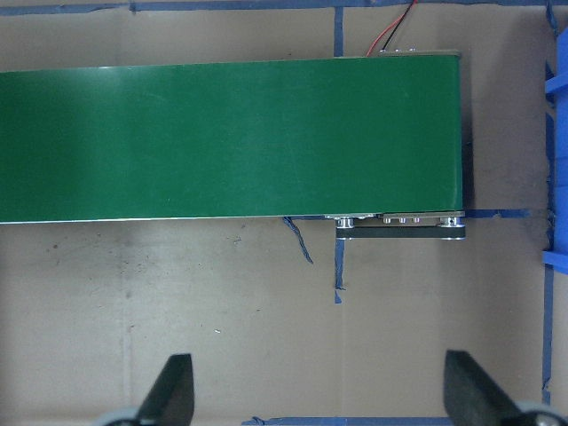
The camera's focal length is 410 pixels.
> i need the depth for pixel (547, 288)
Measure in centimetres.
46.7 cm or so.
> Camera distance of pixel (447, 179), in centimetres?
39.6 cm from the camera.
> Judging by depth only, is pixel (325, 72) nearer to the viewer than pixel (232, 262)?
Yes
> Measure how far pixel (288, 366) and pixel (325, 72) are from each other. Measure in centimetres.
Looks like 32.4 cm.
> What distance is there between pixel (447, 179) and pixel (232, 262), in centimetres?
It comes to 24.7 cm.
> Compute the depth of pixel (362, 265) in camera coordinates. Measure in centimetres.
47.1 cm from the camera.
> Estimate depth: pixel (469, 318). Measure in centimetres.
Estimated at 47.0 cm.
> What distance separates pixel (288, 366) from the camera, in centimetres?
Roughly 47.6 cm from the viewpoint.
